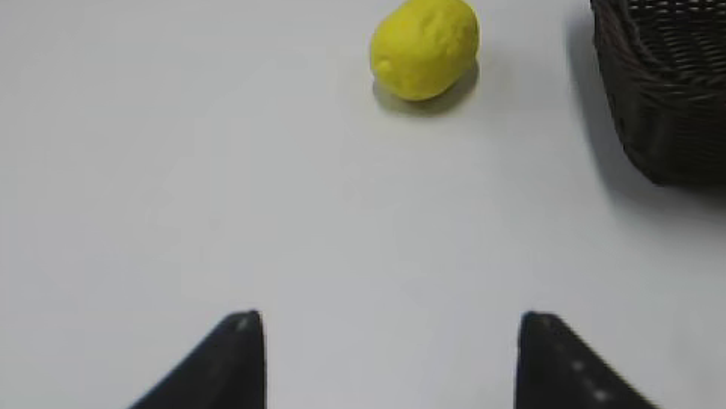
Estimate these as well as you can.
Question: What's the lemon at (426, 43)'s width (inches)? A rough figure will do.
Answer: 3

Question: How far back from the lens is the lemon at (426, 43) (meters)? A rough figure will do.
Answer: 0.44

